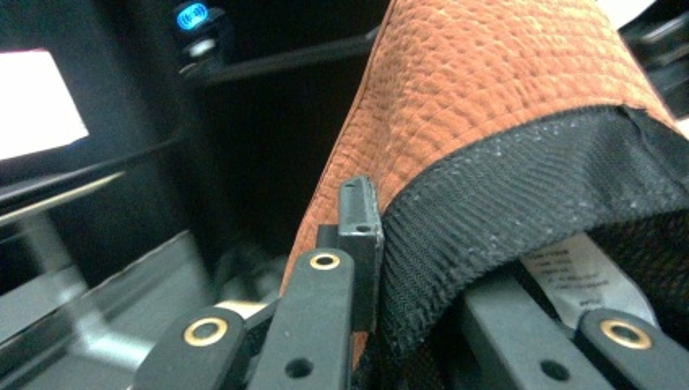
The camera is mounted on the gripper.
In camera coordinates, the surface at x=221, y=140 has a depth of 4.6 ft.
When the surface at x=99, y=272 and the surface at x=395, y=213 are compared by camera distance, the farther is the surface at x=99, y=272.
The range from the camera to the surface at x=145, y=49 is 4.0 ft.
